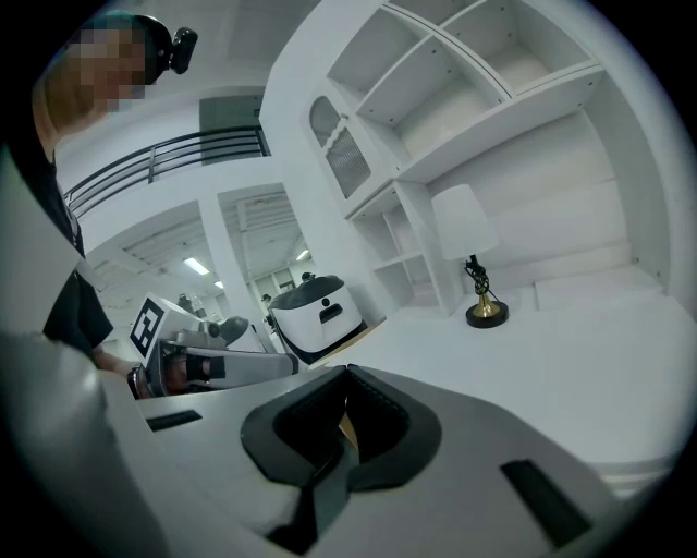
| estimated depth of the point at (306, 320) | 93 cm |
| estimated depth of the point at (298, 259) | 382 cm |
| the point at (271, 307) depth estimate | 103 cm |
| the point at (331, 277) range from camera | 112 cm |
| the point at (232, 298) z distance from camera | 133 cm |
| depth at the point at (474, 377) | 26 cm |
